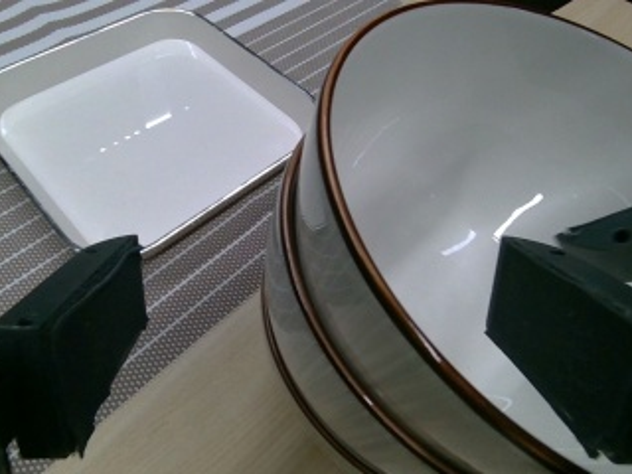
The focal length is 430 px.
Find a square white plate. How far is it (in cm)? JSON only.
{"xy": [141, 123], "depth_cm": 24.8}
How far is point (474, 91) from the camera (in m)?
0.131
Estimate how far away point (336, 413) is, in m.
0.097
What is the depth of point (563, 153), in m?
0.137
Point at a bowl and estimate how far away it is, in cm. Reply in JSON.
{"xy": [500, 127], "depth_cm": 13.9}
